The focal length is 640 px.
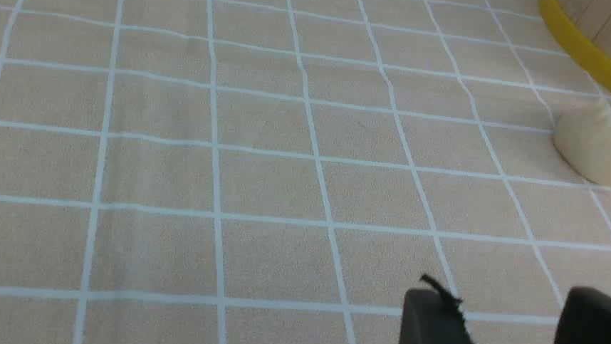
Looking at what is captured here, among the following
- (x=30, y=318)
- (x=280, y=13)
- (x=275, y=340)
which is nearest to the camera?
(x=30, y=318)

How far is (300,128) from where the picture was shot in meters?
0.303

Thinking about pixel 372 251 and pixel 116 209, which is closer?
pixel 116 209

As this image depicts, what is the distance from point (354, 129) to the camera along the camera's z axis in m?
0.313

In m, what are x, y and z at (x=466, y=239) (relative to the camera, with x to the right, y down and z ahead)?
(0.069, 0.029, 0.284)

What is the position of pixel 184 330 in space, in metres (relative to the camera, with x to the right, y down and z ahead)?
(-0.041, 0.053, 0.214)

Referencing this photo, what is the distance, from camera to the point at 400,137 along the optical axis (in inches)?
12.57

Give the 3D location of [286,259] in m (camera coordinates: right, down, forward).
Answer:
(-0.007, 0.034, 0.247)

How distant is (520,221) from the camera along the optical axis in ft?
0.992

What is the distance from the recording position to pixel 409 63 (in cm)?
36.8

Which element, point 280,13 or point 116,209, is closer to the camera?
point 116,209

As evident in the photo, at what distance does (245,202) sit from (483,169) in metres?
0.127

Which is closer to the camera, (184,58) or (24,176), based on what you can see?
(24,176)

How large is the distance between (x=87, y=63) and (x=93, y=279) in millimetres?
117

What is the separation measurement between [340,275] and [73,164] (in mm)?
113

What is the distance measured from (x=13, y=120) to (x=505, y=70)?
0.905ft

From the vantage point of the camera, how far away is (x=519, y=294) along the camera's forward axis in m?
0.271

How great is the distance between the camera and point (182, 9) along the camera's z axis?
34.2cm

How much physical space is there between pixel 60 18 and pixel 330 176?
15.3cm

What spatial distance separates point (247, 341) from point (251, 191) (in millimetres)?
69

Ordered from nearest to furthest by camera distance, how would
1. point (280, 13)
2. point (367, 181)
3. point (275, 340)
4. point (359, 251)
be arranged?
point (275, 340) < point (359, 251) < point (367, 181) < point (280, 13)

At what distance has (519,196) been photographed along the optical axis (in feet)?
1.031

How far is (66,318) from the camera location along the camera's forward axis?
0.670ft
